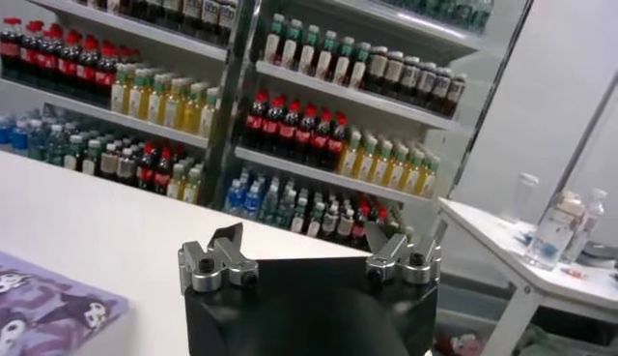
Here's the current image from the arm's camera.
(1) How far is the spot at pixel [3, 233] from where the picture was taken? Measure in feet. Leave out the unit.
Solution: 1.2
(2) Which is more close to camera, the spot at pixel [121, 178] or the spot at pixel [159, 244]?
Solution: spot at pixel [159, 244]
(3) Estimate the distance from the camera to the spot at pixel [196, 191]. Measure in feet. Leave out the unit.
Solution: 4.5
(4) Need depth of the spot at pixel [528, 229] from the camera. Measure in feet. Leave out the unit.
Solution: 4.0
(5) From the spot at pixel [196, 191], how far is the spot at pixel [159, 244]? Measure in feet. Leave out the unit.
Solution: 3.3
